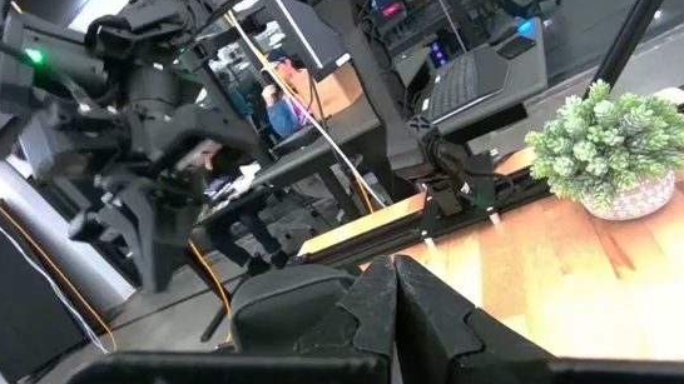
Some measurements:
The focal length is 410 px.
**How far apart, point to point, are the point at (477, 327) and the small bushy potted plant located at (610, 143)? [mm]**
About 419 mm.

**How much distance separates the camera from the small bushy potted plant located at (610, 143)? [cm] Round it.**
About 40 cm.

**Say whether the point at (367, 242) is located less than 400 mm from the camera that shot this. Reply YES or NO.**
NO.

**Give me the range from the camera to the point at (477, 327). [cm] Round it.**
About 6 cm.

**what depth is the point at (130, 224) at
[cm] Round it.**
About 31 cm.

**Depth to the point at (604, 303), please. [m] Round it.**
About 0.38 m.

